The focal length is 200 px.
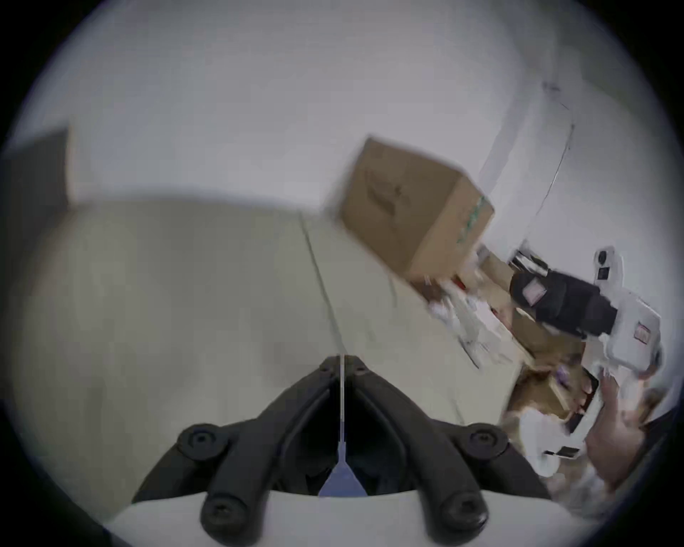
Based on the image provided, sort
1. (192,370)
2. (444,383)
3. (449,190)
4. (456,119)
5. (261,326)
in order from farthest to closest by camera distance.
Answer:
(456,119) > (449,190) > (444,383) > (261,326) > (192,370)

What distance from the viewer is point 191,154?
59.3 centimetres

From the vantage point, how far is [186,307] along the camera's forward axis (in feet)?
1.060

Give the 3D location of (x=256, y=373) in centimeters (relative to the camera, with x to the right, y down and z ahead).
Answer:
(-14.3, 16.6, 29.4)

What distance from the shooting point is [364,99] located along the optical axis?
0.777 m

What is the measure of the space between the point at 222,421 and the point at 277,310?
0.842 feet

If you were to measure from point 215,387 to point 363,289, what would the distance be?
1.607 ft

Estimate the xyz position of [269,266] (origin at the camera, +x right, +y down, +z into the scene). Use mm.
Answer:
(-202, -22, 535)

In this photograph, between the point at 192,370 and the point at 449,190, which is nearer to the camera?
the point at 192,370

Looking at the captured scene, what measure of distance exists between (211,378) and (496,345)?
2.952ft

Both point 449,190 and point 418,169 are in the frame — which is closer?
point 449,190

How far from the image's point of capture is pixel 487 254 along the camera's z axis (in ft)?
4.813

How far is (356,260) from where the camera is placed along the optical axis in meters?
0.787

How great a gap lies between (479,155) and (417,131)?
31.80 inches

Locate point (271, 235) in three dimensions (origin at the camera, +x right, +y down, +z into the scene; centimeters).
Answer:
(-24.9, -13.8, 67.6)

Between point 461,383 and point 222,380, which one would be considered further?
point 461,383

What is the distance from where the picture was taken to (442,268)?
930mm

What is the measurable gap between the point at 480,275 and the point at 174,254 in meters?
1.766

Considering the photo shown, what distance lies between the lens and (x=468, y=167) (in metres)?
1.364

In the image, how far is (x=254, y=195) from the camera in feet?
2.866

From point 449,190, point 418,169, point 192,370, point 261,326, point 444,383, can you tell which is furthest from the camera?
point 418,169

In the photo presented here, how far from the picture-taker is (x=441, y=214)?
0.670m

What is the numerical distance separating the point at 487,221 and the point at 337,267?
865 millimetres
